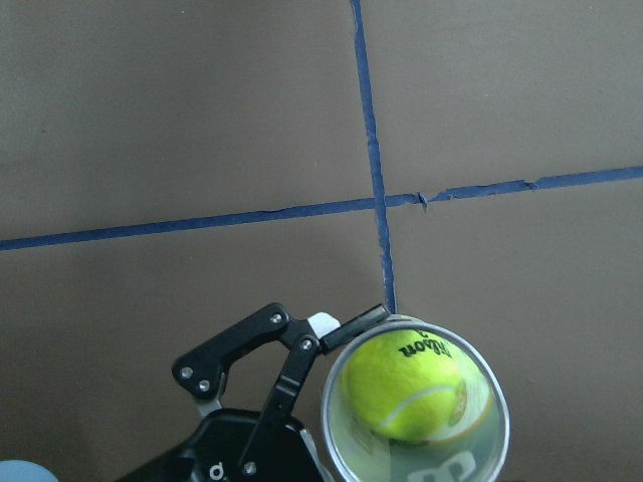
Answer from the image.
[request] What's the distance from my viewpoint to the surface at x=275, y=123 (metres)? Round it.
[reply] Approximately 0.43 metres
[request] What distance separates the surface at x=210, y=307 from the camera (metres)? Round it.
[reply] Approximately 0.42 metres
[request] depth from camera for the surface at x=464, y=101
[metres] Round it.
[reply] Approximately 0.42 metres
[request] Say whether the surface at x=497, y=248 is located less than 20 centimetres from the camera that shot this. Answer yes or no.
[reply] No
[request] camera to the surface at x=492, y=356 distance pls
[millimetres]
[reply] Approximately 387 millimetres
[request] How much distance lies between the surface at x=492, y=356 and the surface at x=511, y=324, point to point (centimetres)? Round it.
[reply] Approximately 3 centimetres
